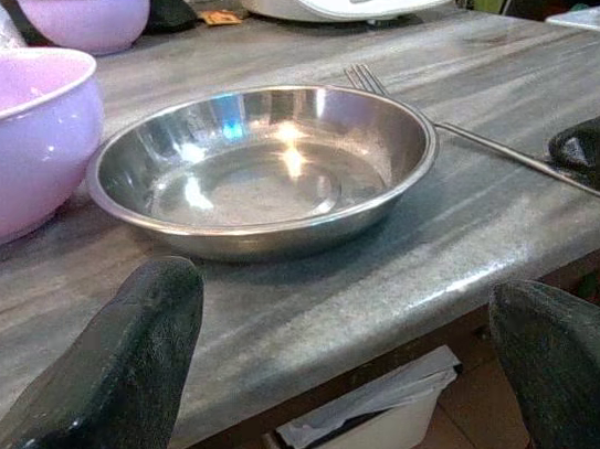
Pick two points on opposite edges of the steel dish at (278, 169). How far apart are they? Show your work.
True size: about 14.5 cm
Edges: (97, 203), (436, 140)
Size in pixels = sqrt((436 - 97)^2 + (203 - 140)^2) = 345 px
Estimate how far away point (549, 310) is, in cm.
7.9
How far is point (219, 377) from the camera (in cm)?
14.1
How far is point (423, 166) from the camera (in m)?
0.18
